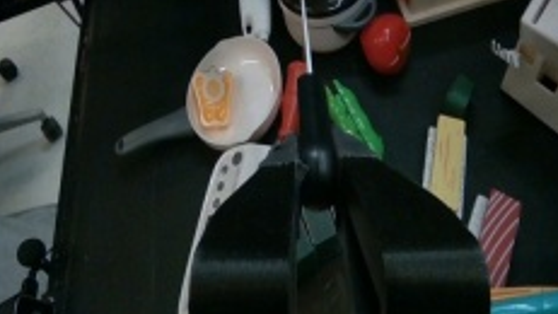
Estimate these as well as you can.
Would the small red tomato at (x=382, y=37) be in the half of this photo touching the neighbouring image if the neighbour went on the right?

yes

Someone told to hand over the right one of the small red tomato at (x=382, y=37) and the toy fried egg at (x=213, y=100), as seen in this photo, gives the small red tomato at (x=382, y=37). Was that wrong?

no

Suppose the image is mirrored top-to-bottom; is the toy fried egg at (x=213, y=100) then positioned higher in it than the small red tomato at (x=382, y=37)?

yes

